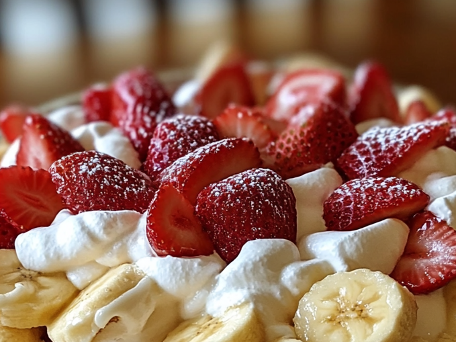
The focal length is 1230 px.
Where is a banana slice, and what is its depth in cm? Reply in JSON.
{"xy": [355, 318], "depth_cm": 33.1}
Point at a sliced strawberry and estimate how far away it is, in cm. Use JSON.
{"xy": [391, 149], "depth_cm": 38.5}
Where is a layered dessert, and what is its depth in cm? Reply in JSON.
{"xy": [232, 301], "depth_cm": 34.0}
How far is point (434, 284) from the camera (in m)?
0.35
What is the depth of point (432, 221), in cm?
36.0
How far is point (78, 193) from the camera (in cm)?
36.7
